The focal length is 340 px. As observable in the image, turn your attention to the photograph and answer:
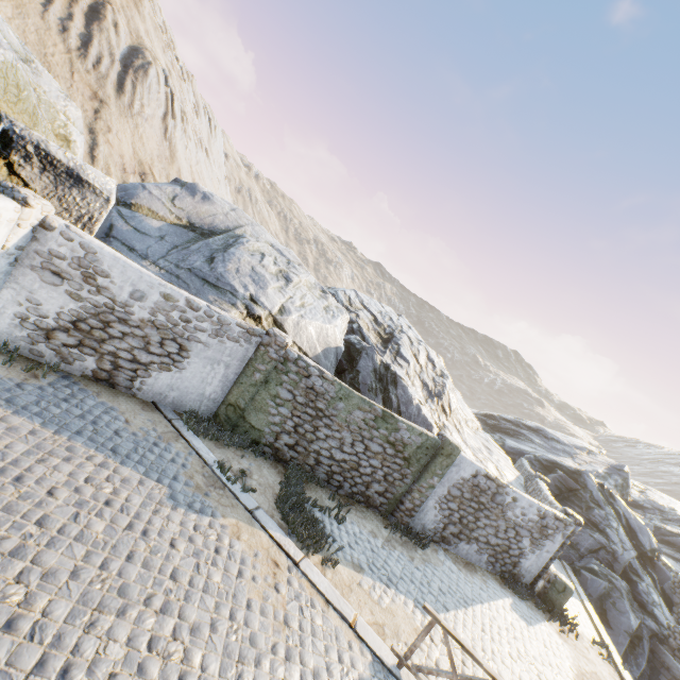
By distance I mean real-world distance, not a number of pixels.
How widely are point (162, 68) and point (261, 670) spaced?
145 ft

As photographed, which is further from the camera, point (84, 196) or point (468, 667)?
point (84, 196)

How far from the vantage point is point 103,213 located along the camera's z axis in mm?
8711

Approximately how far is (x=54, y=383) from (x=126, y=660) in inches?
226

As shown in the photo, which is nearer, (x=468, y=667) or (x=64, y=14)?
(x=468, y=667)

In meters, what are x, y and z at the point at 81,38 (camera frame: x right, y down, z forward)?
(-18.83, -21.93, 24.75)

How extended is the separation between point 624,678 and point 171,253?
19092mm

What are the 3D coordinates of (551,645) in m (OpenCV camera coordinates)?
(6.18, 8.91, 9.91)

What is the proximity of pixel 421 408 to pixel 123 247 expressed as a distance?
11070 mm

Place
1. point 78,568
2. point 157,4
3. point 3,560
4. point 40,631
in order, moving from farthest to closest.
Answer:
point 157,4
point 78,568
point 3,560
point 40,631

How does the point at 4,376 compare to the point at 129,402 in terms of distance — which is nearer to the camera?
the point at 4,376

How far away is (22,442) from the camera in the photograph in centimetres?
566

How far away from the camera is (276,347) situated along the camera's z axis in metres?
9.27

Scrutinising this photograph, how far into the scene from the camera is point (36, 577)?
164 inches

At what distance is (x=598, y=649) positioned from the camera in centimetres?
1147

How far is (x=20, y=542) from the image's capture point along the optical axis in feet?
14.4

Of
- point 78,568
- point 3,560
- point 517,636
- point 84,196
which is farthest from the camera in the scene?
point 517,636

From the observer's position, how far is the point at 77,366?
7.98m

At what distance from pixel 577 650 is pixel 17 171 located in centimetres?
1978

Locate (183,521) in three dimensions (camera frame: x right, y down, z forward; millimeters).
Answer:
(-2843, 3286, 6168)

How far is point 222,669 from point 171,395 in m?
6.09

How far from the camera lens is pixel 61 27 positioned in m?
23.5

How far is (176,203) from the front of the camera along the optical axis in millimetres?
12672
